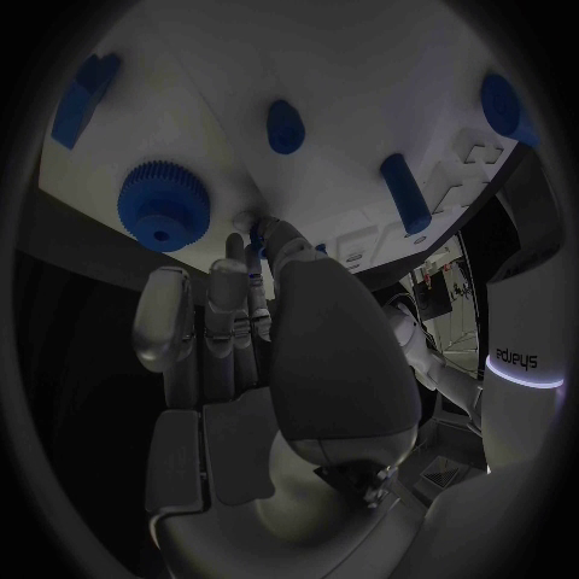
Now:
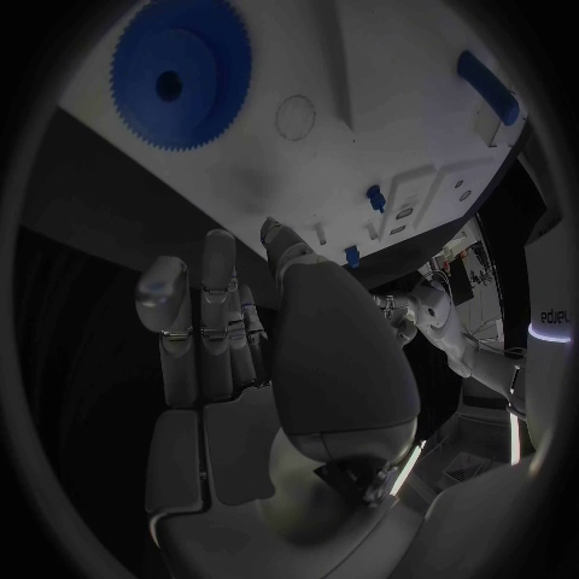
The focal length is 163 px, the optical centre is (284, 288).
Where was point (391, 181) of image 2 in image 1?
[336, 240]
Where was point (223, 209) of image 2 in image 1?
[203, 264]
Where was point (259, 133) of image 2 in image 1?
[222, 232]
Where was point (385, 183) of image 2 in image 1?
[331, 242]
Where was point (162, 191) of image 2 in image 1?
[160, 257]
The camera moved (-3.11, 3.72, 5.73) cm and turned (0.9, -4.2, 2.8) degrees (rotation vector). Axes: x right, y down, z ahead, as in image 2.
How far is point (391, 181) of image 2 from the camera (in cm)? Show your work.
Match in image 1: (336, 240)
Lens distortion: too large to triangulate
Depth by eye ~ 12.6 cm
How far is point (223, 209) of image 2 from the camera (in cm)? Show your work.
Match in image 1: (203, 264)
Lens distortion: too large to triangulate
Depth by eye ~ 12.1 cm
